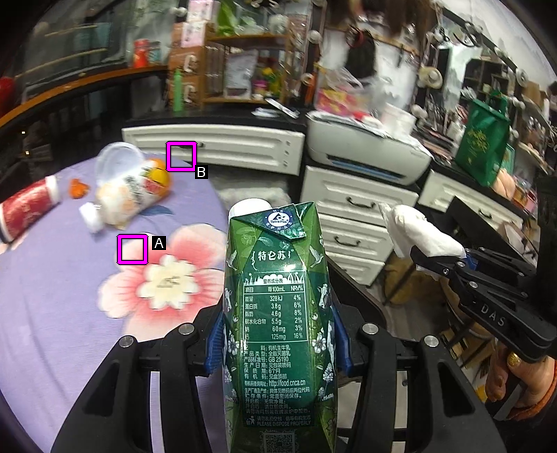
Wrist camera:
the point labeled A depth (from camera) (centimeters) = 20.7
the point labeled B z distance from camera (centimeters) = 72.6
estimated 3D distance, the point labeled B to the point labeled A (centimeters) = 64.1
